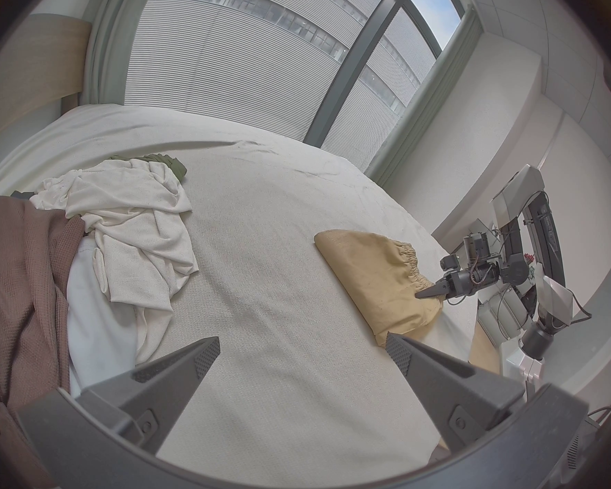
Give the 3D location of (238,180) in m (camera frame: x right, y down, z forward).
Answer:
(-0.153, -0.149, 0.385)

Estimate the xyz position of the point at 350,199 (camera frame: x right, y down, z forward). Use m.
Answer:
(0.169, -0.166, 0.644)

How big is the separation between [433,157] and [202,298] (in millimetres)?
2214

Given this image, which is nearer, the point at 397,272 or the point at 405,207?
the point at 397,272

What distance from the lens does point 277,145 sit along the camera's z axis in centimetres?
78.9

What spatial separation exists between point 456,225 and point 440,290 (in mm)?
2339

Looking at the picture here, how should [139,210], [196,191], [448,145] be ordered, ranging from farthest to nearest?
[448,145] > [196,191] > [139,210]

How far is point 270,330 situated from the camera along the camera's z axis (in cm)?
18.6

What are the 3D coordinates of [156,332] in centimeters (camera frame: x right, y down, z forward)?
(-13.7, 8.1, 12.2)

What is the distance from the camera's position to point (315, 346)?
0.20 meters

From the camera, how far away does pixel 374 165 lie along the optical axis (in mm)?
1657

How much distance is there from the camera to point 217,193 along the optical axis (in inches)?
12.46

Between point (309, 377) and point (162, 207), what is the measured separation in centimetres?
26.8

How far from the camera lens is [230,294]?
0.641 feet

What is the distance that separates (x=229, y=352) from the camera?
0.15 metres

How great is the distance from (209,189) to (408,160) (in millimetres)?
2103

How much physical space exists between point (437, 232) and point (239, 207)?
218.2 centimetres

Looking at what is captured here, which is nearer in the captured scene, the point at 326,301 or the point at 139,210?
the point at 139,210

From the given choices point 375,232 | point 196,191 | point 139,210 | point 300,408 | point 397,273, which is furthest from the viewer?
point 375,232

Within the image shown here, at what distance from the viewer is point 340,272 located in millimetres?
292

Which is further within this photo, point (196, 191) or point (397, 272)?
point (397, 272)

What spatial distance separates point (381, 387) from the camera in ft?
0.60

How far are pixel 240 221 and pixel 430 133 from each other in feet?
7.21
